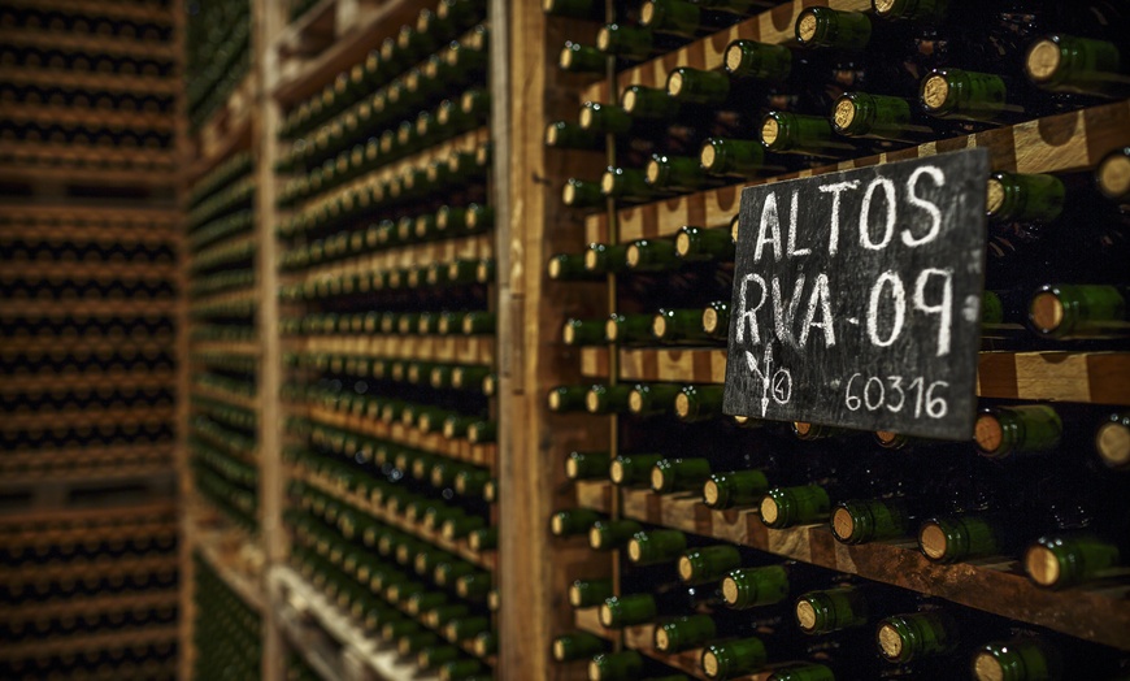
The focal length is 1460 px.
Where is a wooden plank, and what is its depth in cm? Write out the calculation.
Location: (403, 347)
Edge pixels: (283, 345), (494, 350)
Size in the image = √((494 - 283)² + (350 - 345)²) = 211 px
Real size ≈ 44.6 cm
Distance = focal length × real size / size in the image = 1460 × 44.6 / 211 = 308.6 cm
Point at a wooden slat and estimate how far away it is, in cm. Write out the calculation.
Location: (404, 257)
Edge pixels: (285, 278), (492, 242)
Size in the image = √((492 - 285)² + (278 - 242)²) = 210 px
Real size ≈ 44.4 cm
Distance = focal length × real size / size in the image = 1460 × 44.4 / 210 = 308.7 cm
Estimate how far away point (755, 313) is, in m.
2.049
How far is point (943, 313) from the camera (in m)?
1.842
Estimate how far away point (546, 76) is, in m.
2.550
